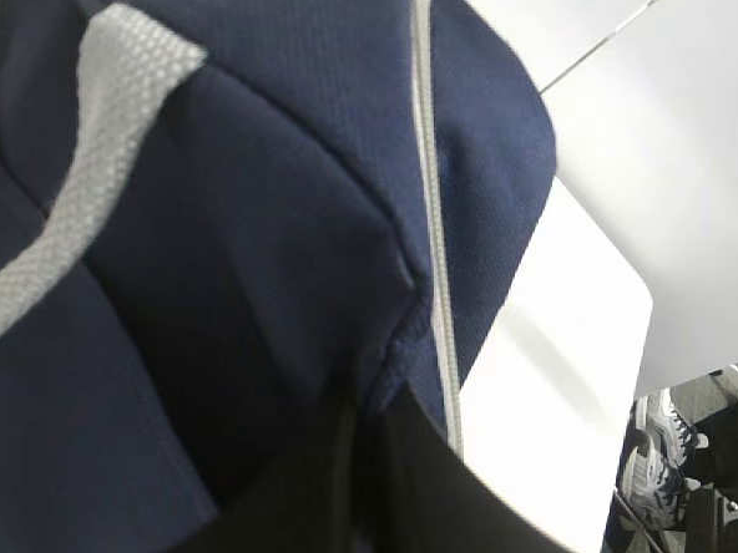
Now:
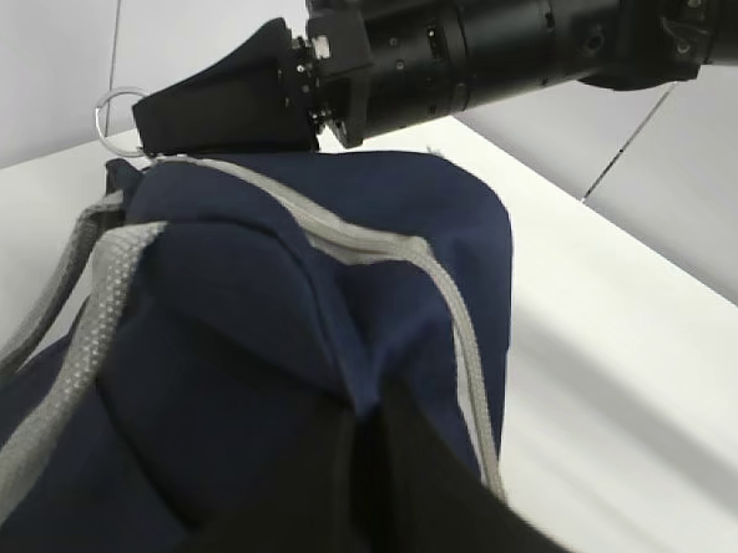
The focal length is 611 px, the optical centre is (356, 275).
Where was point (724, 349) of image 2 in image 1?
[598, 285]
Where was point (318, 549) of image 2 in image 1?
on the gripper
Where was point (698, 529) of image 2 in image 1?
[546, 433]
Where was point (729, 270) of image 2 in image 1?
[618, 216]
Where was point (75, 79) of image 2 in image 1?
out of view
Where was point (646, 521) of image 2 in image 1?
[505, 418]
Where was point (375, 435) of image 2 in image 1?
on the gripper
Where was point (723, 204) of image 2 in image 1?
[633, 153]
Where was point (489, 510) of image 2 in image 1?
on the gripper
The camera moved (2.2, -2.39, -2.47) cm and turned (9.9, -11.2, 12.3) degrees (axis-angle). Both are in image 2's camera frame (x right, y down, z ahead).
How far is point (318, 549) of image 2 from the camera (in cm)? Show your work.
Same point in image 1: it moves with the camera, so can't triangulate
Estimated depth: about 6.2 cm
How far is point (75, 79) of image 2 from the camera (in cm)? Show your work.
Same point in image 1: out of view, so can't triangulate
Estimated depth: about 47.7 cm
